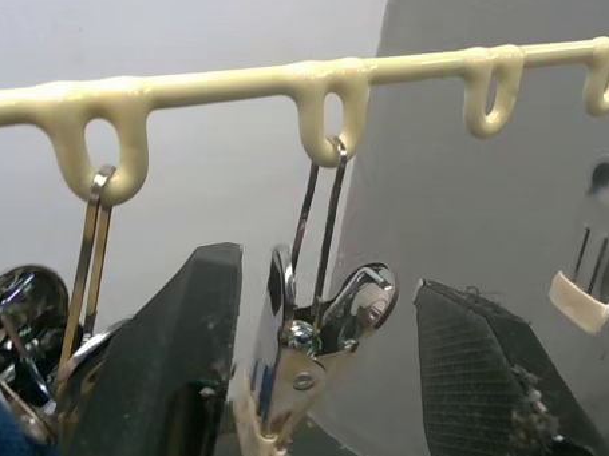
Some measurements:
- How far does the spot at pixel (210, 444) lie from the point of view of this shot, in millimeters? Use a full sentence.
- The spot at pixel (210, 444) is at a depth of 64 millimeters.
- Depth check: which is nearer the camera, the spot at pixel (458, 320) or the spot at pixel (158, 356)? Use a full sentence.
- Measured from the camera, the closer of the spot at pixel (458, 320) and the spot at pixel (158, 356) is the spot at pixel (158, 356).
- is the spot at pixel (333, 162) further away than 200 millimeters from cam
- Nope.
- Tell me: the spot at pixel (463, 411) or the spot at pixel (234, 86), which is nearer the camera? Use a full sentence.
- Of the spot at pixel (463, 411) and the spot at pixel (234, 86), the one in front from the camera's view is the spot at pixel (463, 411).
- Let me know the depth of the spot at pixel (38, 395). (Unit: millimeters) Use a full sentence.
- The z-distance from the camera to the spot at pixel (38, 395) is 99 millimeters.
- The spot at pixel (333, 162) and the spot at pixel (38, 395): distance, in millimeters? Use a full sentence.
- The estimated distance from the spot at pixel (38, 395) to the spot at pixel (333, 162) is 78 millimeters.
